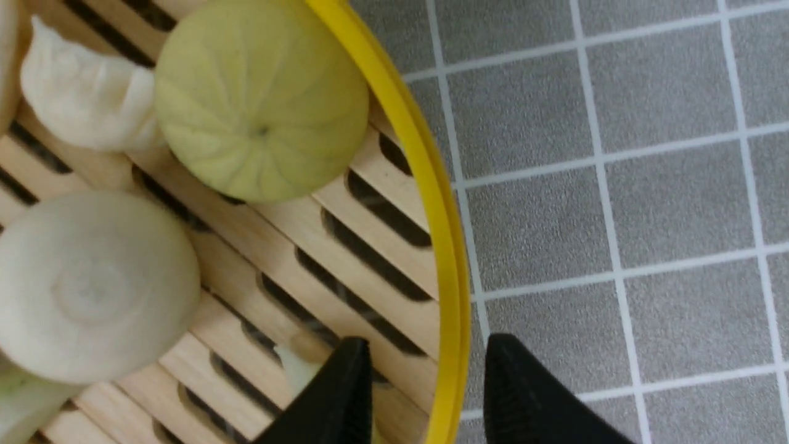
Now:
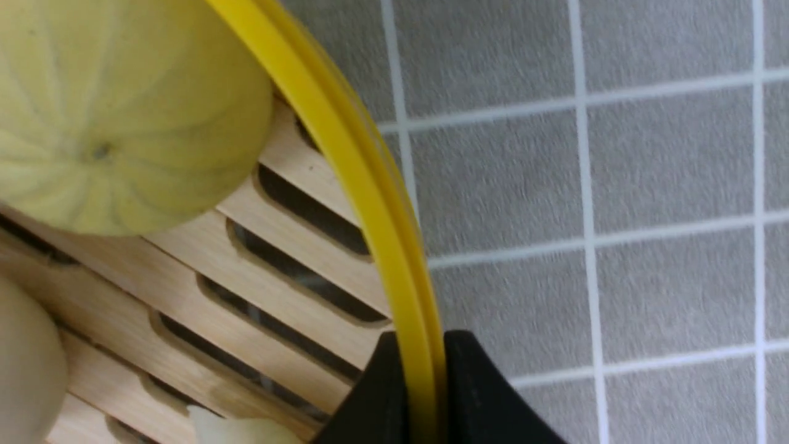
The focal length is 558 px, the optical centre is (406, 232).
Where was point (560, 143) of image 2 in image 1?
[585, 193]
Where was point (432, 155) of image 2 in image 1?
[483, 206]
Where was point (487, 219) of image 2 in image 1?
[531, 257]
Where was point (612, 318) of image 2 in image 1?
[644, 340]
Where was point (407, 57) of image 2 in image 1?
[461, 132]
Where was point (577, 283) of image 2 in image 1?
[611, 310]
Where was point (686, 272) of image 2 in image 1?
[704, 298]
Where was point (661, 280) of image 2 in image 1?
[683, 305]
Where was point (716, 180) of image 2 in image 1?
[719, 218]
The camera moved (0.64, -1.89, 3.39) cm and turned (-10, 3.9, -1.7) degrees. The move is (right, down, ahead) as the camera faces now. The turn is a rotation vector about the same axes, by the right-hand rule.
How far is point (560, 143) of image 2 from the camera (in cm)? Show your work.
Same point in image 1: (585, 193)
Lens distortion: small
With the camera's turn undone = (585, 193) rotated by (10, -3.9, 1.7) degrees = (551, 100)
Shift in y = 100 - 143 = -43 px
Pixels from centre = 100 - 232 = -132 px
Depth = (focal length * move down - pixels from centre * move ahead) / shift = (558 * (-1.89) - (-132) * 3.39) / (-43) = (-1054.62 - (-447.48)) / (-43) = -607.14 / (-43) = 14.1 cm
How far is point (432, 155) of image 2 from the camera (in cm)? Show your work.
Same point in image 1: (483, 206)
Lens distortion: small
With the camera's turn undone = (483, 206) rotated by (10, -3.9, 1.7) degrees = (448, 109)
Shift in y = 109 - 155 = -46 px
Pixels from centre = 109 - 232 = -123 px
Depth = (focal length * move down - pixels from centre * move ahead) / shift = (558 * (-1.89) - (-123) * 3.39) / (-46) = (-1054.62 - (-416.97)) / (-46) = -637.65 / (-46) = 13.9 cm
